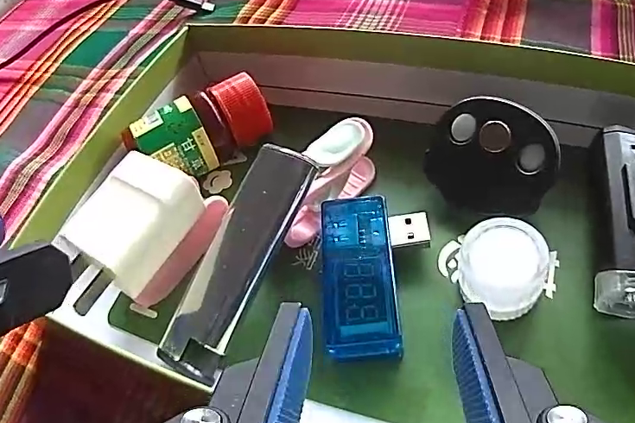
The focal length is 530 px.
Q: The arm sets a ruler down so it separates the blue USB meter from the white round cap at x=502, y=260. Which side of the ruler is the blue USB meter on in the image, left or right?
A: left
Q: After a horizontal mirror of the image, is the blue USB meter found to the right or left of the white round cap at x=502, y=260?
A: right
